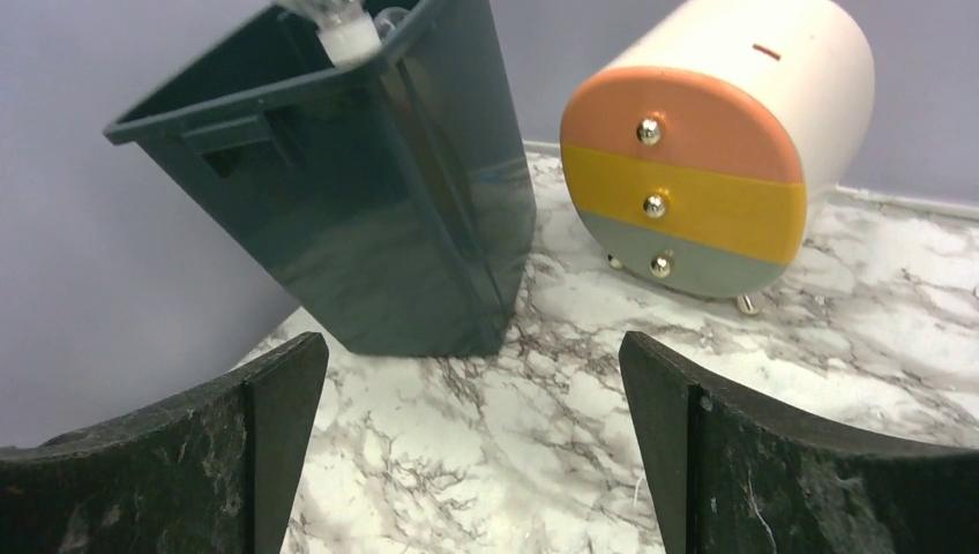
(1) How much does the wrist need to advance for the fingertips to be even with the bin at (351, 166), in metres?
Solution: 0.225 m
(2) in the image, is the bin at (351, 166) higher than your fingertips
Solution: yes
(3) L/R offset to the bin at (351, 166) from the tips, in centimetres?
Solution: 9.7 cm to the left
